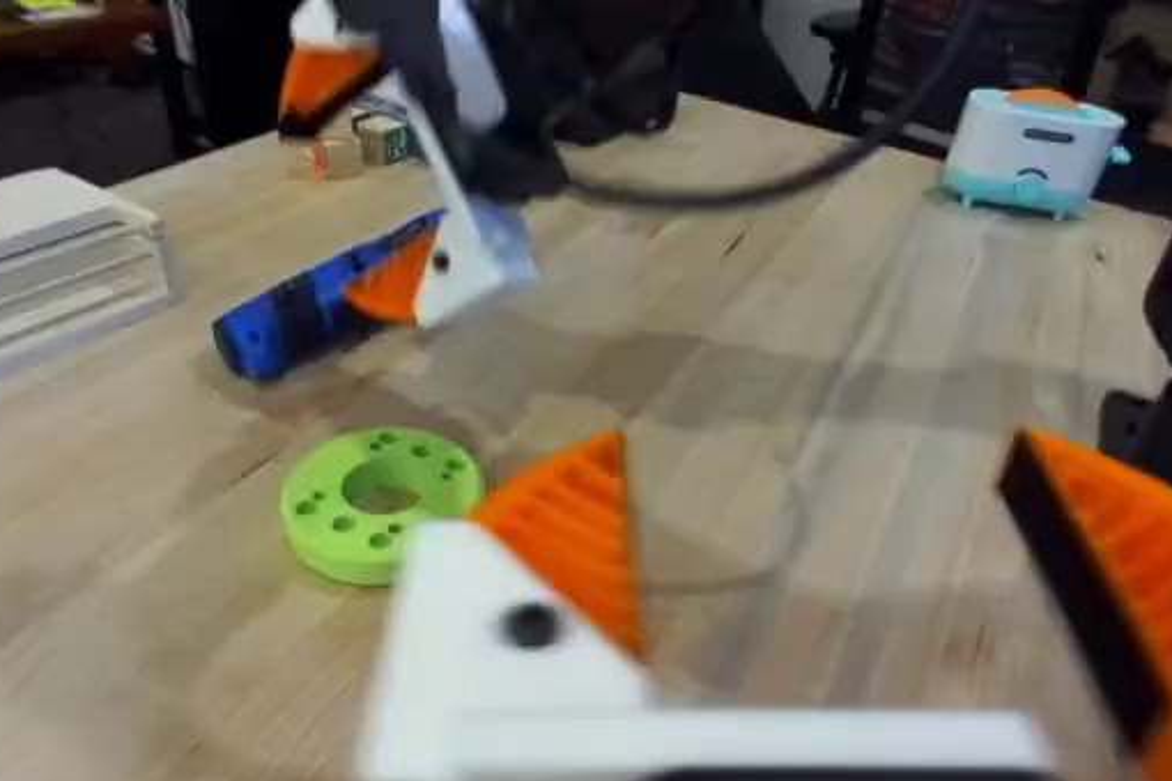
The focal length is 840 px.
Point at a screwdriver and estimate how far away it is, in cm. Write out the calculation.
Location: (318, 311)
Endpoints: (320, 262), (358, 341)
Size in the image = sqrt((358 - 320)^2 + (341 - 262)^2) = 88 px
Actual size ≈ 4.9 cm
Distance = focal length * actual size / size in the image = 840 * 4.9 / 88 = 46.8 cm
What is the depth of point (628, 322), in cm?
54.9
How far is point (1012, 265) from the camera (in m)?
0.689
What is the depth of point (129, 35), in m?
1.303
